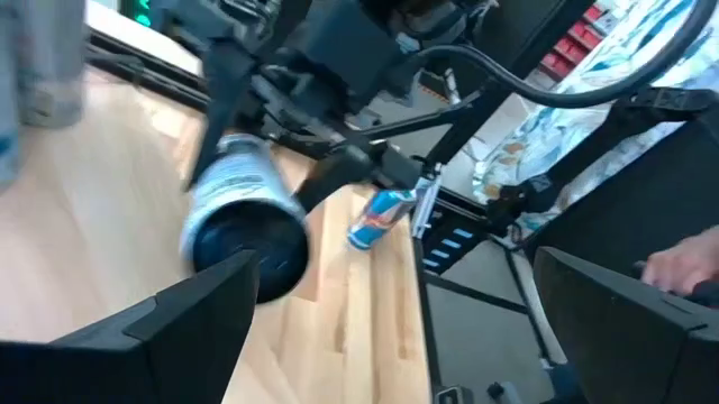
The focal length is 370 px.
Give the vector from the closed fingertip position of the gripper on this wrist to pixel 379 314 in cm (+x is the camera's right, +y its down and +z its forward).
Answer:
(1.6, 14.8, 44.2)

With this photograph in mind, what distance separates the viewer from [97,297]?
9.72 inches

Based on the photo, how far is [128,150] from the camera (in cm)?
33.5

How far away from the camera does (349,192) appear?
2.323 feet

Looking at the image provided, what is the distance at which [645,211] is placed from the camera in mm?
1984

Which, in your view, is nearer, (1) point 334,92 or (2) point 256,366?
(1) point 334,92

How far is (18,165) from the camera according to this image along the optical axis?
264mm

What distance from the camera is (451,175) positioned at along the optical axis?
3102 millimetres

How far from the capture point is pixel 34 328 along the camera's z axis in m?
0.220

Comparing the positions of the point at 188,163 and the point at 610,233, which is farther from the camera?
the point at 610,233

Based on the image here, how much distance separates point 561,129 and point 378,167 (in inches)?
100.68

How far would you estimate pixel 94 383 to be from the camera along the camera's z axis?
0.163 feet

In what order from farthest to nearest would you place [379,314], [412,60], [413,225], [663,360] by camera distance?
[413,225] > [379,314] > [412,60] > [663,360]

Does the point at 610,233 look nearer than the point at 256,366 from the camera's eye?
No

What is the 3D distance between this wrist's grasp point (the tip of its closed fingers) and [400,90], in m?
0.123

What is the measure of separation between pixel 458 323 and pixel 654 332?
189.0 cm

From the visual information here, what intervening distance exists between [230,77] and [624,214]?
8.076ft

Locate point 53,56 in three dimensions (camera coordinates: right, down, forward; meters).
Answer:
(-0.230, -0.111, 0.269)

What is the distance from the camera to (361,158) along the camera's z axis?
0.235 metres

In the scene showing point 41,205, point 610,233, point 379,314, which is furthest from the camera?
point 610,233

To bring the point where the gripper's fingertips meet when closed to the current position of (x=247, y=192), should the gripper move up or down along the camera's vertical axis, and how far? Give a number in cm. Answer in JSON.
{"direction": "up", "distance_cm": 2.5}

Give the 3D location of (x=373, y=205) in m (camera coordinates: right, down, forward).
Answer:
(0.019, 0.002, 0.576)

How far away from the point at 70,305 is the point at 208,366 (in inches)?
8.89

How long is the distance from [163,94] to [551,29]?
2.097ft

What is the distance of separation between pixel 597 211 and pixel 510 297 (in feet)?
2.517

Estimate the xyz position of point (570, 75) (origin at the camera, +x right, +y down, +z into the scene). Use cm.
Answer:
(149.0, -92.5, 257.9)

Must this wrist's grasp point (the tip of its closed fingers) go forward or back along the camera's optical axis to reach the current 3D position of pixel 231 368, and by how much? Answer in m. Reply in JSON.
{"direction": "back", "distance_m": 0.020}
